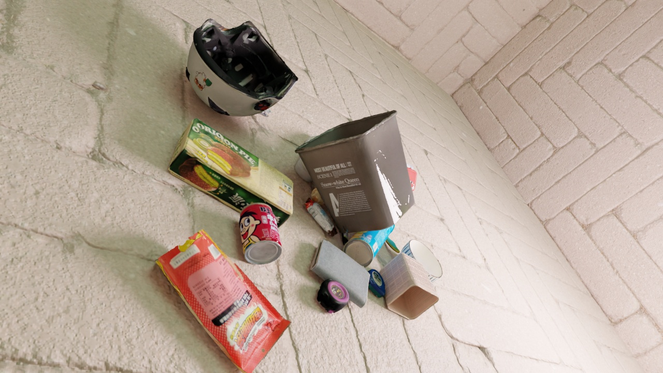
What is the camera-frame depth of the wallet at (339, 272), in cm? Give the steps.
Edges: (315, 253), (367, 293)
Actual span across the view ≈ 13.3 cm
Span in pixels = √((367 - 315)² + (293 - 253)²) = 66 px
Focal length ≈ 480 px
Distance = focal length · actual span / span in pixels = 480 · 13.3 / 66 = 96.7 cm
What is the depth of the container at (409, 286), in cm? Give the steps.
Edges: (387, 264), (424, 311)
Actual span across the view ≈ 13.7 cm
Span in pixels = √((424 - 387)² + (311 - 264)²) = 60 px
Distance = focal length · actual span / span in pixels = 480 · 13.7 / 60 = 109.6 cm
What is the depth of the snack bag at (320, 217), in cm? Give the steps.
Edges: (306, 199), (335, 234)
Actual span across the view ≈ 10.1 cm
Span in pixels = √((335 - 306)² + (234 - 199)²) = 45 px
Distance = focal length · actual span / span in pixels = 480 · 10.1 / 45 = 107.7 cm
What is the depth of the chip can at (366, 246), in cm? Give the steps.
Edges: (393, 225), (364, 267)
Actual span across the view ≈ 12.0 cm
Span in pixels = √((393 - 364)² + (267 - 225)²) = 51 px
Distance = focal length · actual span / span in pixels = 480 · 12.0 / 51 = 112.9 cm
